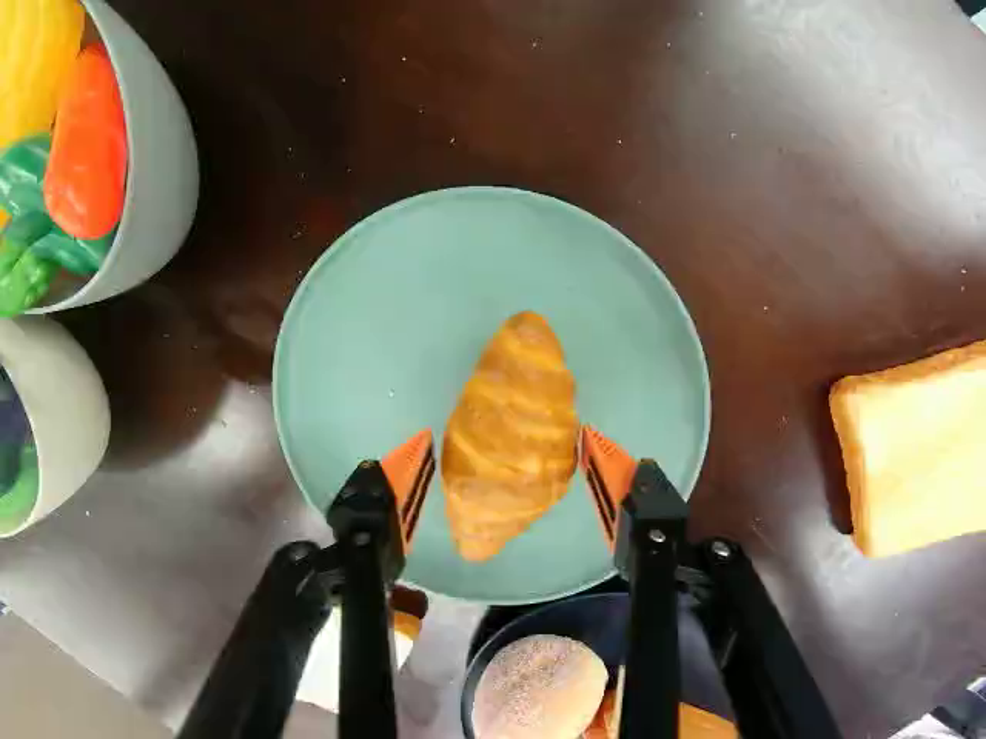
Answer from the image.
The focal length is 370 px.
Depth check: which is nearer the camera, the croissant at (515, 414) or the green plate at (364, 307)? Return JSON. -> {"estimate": "croissant"}
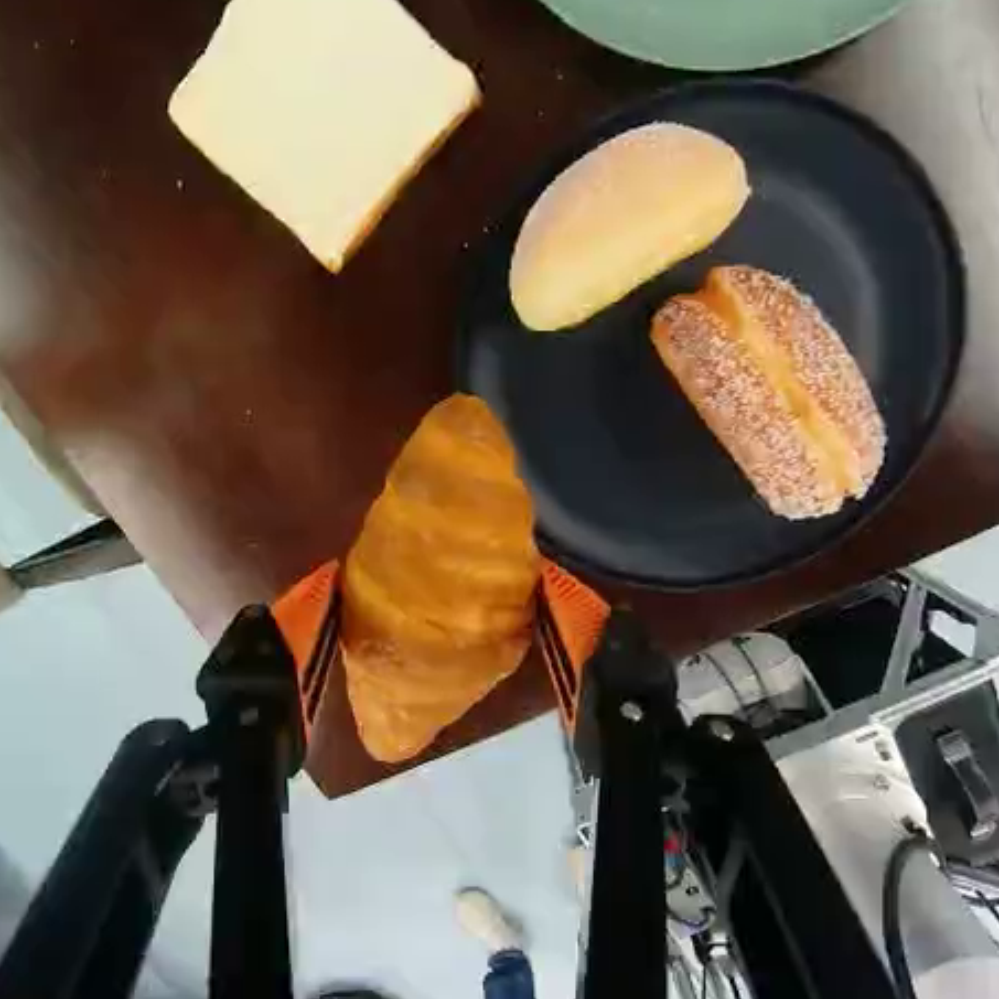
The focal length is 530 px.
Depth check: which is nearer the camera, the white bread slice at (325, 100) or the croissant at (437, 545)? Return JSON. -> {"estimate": "croissant"}
